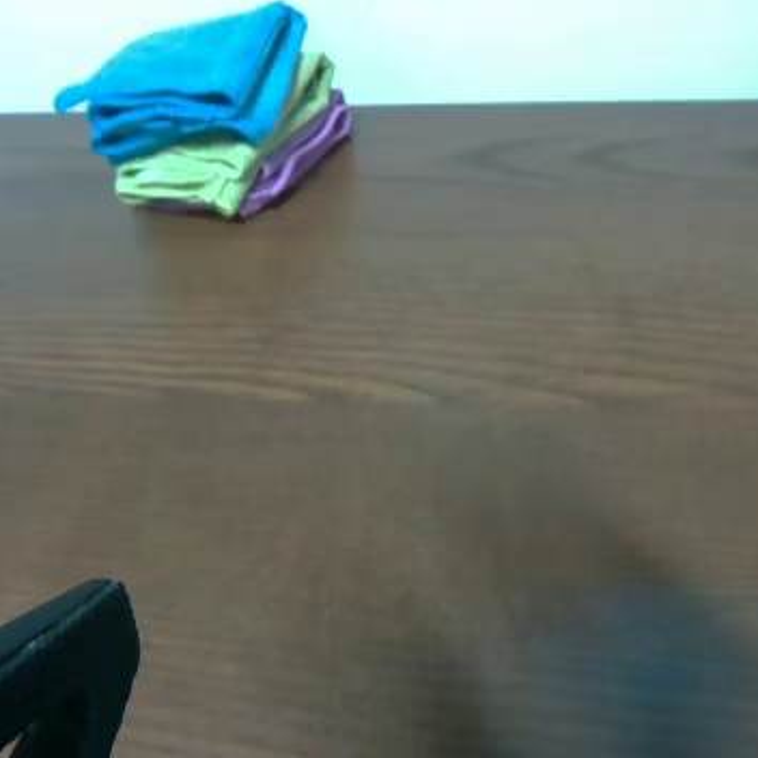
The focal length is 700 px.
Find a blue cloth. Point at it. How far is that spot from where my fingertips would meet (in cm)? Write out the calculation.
Where the fingertips would meet: pixel (443, 619), depth ≈ 9.5 cm
Blue cloth: pixel (194, 80), depth ≈ 41.8 cm
Forward = object depth - fingertip depth = 41.8 - 9.5 = 32.3 cm
Right of the fingertips ≈ -15.2 cm
Down from the fingertips ≈ -20.9 cm
Straight-line distance = √(forward² + right² + down²) = √(32.3² + (-15.2)² + (-20.9)²) = 41.4 cm
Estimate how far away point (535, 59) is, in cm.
58.8
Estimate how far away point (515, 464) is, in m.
0.305
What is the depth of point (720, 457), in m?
0.302
